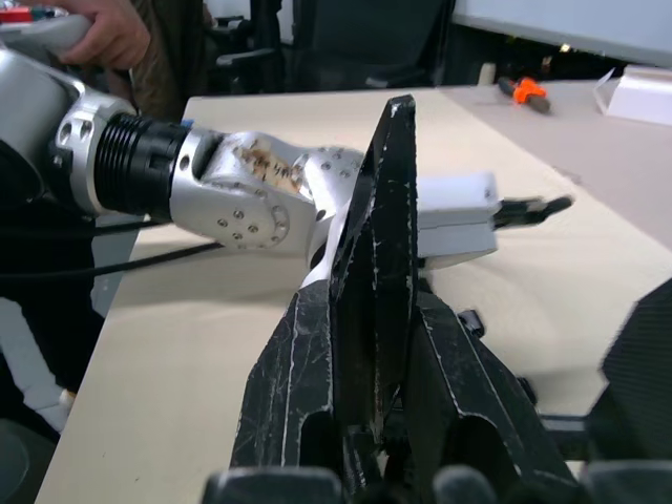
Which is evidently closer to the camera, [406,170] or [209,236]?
[406,170]

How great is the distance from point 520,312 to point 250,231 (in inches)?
6.24

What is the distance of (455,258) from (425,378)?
76mm

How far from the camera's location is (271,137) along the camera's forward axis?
0.228 metres

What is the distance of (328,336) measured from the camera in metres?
0.068

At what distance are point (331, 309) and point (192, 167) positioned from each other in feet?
0.528

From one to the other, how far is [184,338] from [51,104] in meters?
0.136

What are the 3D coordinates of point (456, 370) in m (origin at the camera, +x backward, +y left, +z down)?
(-0.064, -0.018, 0.018)

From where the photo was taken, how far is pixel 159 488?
161 millimetres

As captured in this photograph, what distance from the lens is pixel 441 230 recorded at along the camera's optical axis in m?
0.132

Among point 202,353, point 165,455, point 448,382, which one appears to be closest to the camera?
point 448,382

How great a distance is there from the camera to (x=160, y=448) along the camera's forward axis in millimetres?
175

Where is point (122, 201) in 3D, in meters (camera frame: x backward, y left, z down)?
(-0.220, 0.117, -0.029)

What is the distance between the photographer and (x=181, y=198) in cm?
21.3

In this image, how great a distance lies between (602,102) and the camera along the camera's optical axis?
57.6cm

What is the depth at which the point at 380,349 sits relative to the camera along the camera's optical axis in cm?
7.6

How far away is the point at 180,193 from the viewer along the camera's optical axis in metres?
0.211

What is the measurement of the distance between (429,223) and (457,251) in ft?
0.043

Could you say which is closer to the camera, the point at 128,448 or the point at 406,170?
the point at 406,170

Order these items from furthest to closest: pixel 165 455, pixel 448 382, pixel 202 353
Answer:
pixel 202 353 → pixel 165 455 → pixel 448 382

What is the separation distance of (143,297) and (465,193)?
20.5 cm

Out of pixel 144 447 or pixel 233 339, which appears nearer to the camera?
pixel 144 447

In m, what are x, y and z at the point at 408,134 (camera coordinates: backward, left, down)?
(-0.073, -0.012, -0.021)
